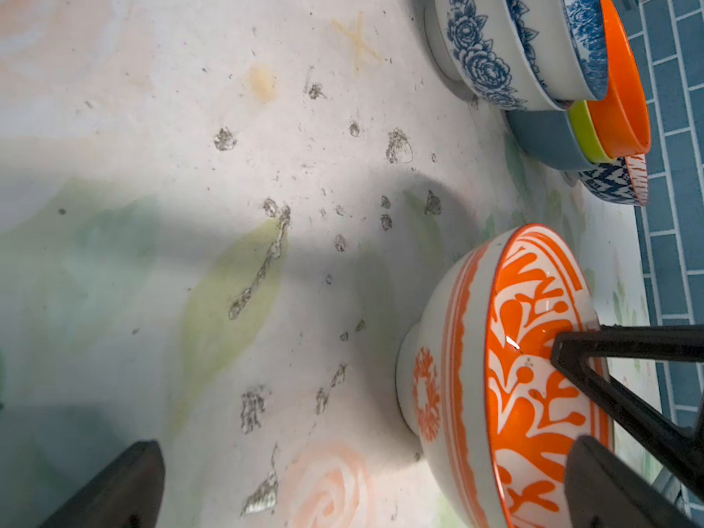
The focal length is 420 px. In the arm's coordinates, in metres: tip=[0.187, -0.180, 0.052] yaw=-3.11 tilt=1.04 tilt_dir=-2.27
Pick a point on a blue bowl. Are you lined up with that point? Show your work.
Blue bowl: at (543, 131)
Spot straight below the gripper: (247, 415)
Offset right in the picture ≈ 0.211 m
Offset up in the picture ≈ 0.143 m
Picture right, in the arm's axes = (cos(yaw), sin(yaw)) = (cos(-3.11), sin(-3.11)) = (-1.000, -0.032)
Picture up, in the arm's axes = (-sin(yaw), cos(yaw)) = (0.032, -1.000)
Move = offset right · picture right + offset up · picture up = 0.211 · (-1.000, -0.032) + 0.143 · (0.032, -1.000) = (-0.206, -0.150) m
New position = tip + move = (0.187, -0.180) + (-0.206, -0.150) = (-0.019, -0.330) m
Distance to move = √((-0.206)² + (-0.150)²) = 0.255 m
Lined up (within 0.02 m)? 0.255 ≥ 0.02, so no
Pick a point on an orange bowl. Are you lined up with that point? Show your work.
Orange bowl: at (621, 115)
Spot straight below the gripper: (247, 415)
Offset right in the picture ≈ 0.208 m
Offset up in the picture ≈ 0.138 m
Picture right, in the arm's axes = (cos(yaw), sin(yaw)) = (cos(-3.11), sin(-3.11)) = (-1.000, -0.032)
Picture up, in the arm's axes = (-sin(yaw), cos(yaw)) = (0.032, -1.000)
Move = offset right · picture right + offset up · picture up = 0.208 · (-1.000, -0.032) + 0.138 · (0.032, -1.000) = (-0.204, -0.145) m
New position = tip + move = (0.187, -0.180) + (-0.204, -0.145) = (-0.017, -0.325) m
Distance to move = √((-0.204)² + (-0.145)²) = 0.250 m
Lined up (within 0.02 m)? 0.250 ≥ 0.02, so no
